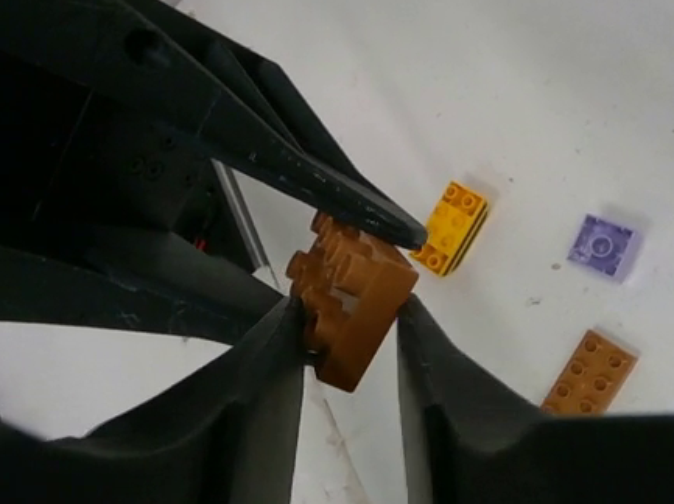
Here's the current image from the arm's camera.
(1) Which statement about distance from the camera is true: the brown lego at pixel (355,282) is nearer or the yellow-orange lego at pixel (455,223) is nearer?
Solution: The brown lego is nearer.
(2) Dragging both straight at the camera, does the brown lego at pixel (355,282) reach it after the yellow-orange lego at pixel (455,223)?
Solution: No.
